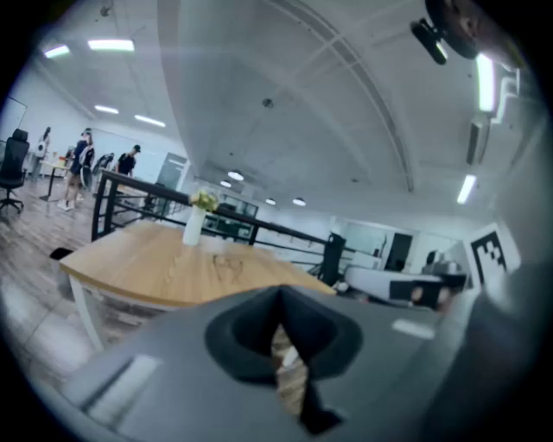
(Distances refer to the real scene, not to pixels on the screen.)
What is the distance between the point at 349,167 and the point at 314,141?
55.00 inches

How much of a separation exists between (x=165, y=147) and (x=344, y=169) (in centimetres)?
637.4

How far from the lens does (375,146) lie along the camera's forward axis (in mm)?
2582

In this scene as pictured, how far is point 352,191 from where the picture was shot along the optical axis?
4.62m

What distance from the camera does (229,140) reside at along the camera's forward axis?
3868mm

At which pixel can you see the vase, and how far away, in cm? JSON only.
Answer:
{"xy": [193, 225], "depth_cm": 68.7}

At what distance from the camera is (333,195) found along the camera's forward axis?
17.044ft

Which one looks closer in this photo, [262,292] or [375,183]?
[262,292]

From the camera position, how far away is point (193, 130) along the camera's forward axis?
7.199 ft

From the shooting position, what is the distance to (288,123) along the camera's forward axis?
9.408 ft

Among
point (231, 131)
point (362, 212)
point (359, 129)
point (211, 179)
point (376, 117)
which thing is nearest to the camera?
point (376, 117)

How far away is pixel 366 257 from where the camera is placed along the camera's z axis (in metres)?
1.68

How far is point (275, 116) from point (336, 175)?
2769 mm

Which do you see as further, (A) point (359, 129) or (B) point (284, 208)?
(B) point (284, 208)

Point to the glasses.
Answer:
[226,264]

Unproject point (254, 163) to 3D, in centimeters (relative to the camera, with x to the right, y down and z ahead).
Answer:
(-93.9, -229.9, 493.7)

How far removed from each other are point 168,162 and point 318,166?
213.85 inches

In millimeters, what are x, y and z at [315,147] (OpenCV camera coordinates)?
(1085, -2108, 3358)

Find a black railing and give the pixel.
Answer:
(130,186)

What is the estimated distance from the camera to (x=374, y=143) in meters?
2.52
